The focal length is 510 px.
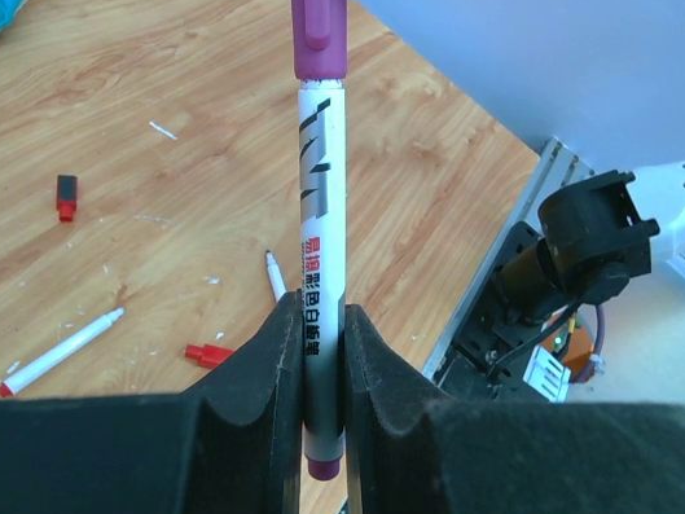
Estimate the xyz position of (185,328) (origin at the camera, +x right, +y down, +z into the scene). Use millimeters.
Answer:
(-108, 49, 347)

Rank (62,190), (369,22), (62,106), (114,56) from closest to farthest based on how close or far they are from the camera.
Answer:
(62,190) → (62,106) → (114,56) → (369,22)

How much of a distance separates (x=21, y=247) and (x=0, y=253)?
0.040ft

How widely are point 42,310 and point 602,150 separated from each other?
693mm

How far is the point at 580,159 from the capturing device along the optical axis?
2.355 ft

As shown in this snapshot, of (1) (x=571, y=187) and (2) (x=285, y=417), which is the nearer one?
(2) (x=285, y=417)

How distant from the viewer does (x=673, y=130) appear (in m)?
0.638

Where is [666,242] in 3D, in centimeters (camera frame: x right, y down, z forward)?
(23.2, -1.0, 36.5)

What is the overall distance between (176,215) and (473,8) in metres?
0.487

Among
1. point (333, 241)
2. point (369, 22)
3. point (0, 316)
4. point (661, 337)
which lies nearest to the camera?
point (333, 241)

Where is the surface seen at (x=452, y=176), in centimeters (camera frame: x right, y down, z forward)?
(12.1, -8.9, 56.4)

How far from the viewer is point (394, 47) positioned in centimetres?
64.9

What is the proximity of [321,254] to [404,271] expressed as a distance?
1.173ft

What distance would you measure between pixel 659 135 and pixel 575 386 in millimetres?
374

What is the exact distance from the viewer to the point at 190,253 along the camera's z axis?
14.82 inches

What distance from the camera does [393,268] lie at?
1.501 ft

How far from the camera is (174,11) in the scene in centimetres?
50.0

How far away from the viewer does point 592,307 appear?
1.808 feet

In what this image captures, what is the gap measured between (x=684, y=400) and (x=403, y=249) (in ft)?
1.155

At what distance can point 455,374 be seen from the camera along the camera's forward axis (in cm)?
43.0

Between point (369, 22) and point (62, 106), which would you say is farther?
point (369, 22)

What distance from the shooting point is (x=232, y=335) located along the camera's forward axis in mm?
359
